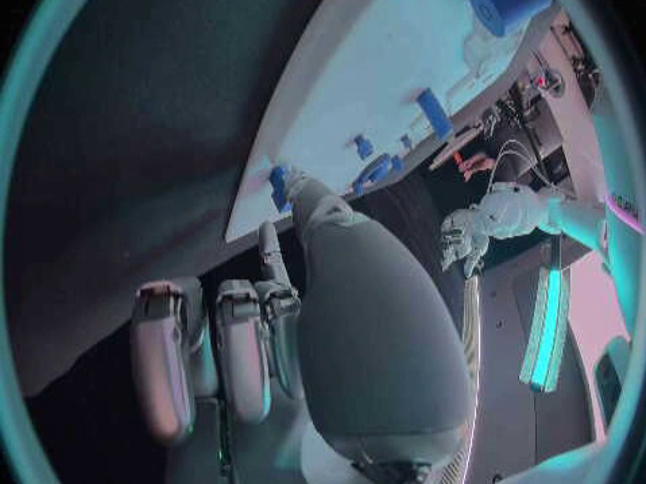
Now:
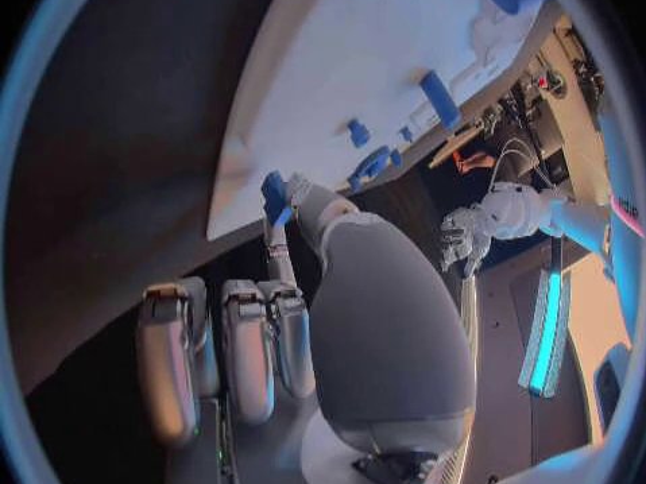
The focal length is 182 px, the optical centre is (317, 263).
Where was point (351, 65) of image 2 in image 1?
[359, 93]
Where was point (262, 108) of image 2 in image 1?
[287, 130]
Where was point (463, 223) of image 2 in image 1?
[462, 223]
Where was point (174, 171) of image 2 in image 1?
[205, 179]
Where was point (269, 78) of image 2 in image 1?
[294, 106]
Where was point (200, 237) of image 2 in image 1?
[218, 240]
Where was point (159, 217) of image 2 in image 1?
[186, 220]
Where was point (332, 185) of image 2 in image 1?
[337, 189]
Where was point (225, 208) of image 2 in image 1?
[244, 212]
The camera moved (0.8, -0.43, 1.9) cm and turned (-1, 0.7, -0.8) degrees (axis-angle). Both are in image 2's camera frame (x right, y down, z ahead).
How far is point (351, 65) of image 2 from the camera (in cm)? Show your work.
In image 1: (359, 93)
Lens distortion: too large to triangulate
Depth ≈ 6.8 cm
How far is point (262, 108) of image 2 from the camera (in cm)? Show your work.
In image 1: (287, 130)
Lens distortion: too large to triangulate
Depth ≈ 6.8 cm
